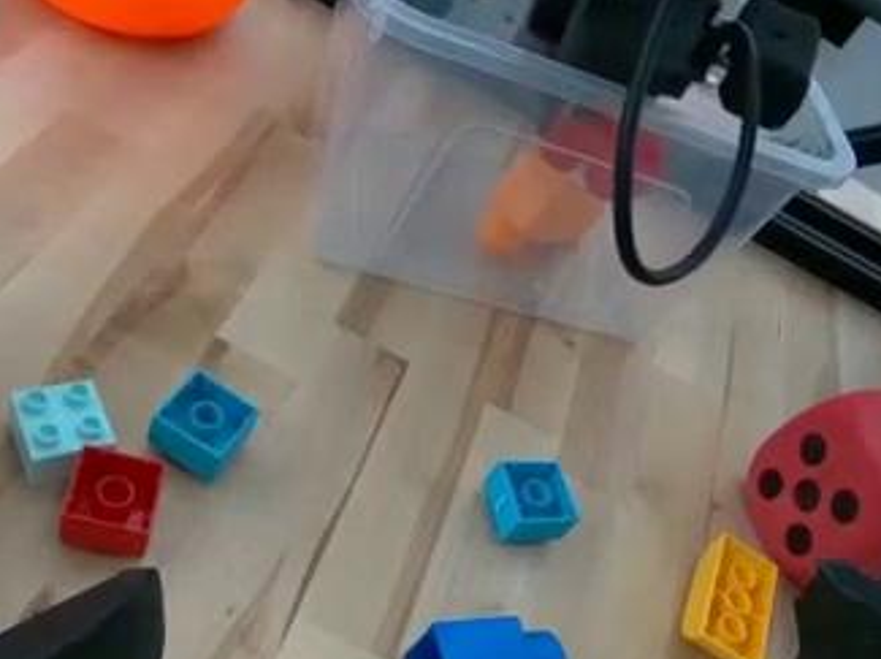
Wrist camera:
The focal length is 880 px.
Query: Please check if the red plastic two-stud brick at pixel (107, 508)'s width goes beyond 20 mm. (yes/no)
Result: Yes.
